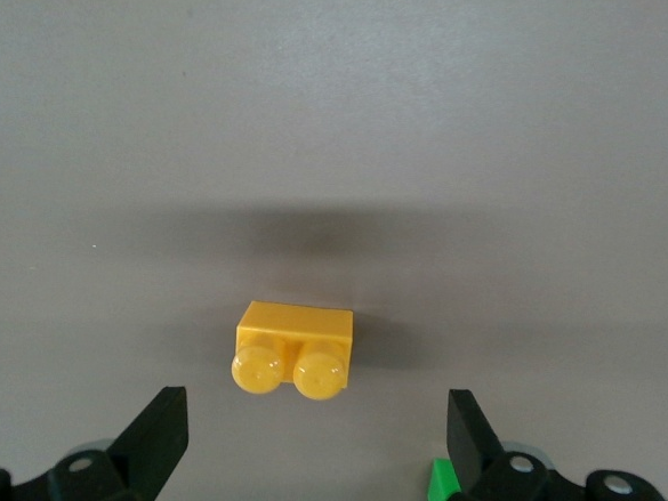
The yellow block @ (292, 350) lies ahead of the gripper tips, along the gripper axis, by 7 centimetres.
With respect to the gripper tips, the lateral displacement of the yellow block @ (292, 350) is 2 centimetres left.
